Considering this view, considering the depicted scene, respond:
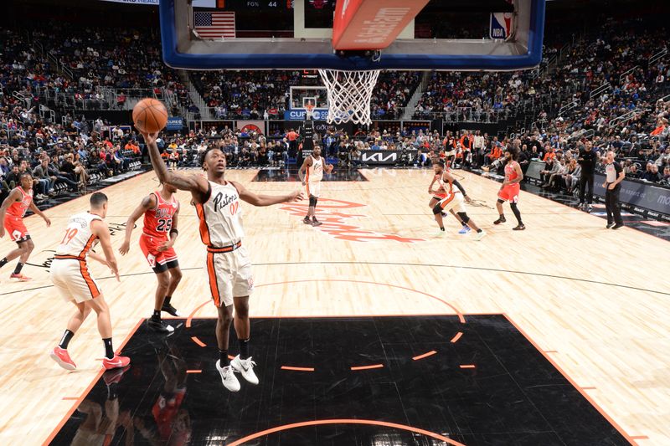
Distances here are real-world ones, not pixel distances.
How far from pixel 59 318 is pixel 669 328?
6.72 m

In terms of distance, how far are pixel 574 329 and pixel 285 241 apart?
18.2 ft

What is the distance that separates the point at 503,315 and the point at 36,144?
17.9 meters

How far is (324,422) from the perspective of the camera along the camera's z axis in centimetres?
413

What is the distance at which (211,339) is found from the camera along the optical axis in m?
5.62

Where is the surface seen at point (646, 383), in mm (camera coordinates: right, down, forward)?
(2680, 1382, 4766)

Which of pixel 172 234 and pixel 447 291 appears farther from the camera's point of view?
pixel 447 291

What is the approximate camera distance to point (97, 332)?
5844 millimetres

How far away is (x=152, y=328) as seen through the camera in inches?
228

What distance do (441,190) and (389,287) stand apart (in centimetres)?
336

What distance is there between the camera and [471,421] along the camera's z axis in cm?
416

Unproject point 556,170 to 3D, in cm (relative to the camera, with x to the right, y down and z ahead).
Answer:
(651, -155, 1630)

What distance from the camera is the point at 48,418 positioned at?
4195 mm

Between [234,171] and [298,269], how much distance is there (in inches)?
580

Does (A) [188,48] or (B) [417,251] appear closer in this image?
(A) [188,48]

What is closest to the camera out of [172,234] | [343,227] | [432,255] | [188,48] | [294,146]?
[172,234]

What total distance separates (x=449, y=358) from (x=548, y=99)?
1011 inches

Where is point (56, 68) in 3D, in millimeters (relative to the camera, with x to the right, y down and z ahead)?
(-15211, -8463, 30297)

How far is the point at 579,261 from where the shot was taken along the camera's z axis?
8773mm

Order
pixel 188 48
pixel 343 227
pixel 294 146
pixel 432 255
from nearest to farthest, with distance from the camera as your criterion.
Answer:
pixel 188 48, pixel 432 255, pixel 343 227, pixel 294 146

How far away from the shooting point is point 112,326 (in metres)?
5.98

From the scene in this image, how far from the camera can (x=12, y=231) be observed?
24.8 ft

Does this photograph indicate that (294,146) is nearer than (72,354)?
No
